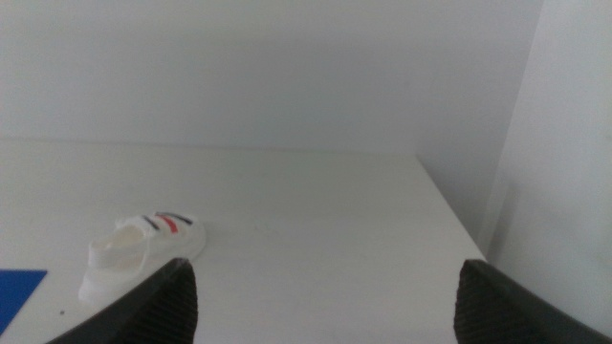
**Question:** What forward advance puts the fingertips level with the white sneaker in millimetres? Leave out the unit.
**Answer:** 229

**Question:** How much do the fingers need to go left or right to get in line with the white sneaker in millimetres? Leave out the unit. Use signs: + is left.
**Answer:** 153

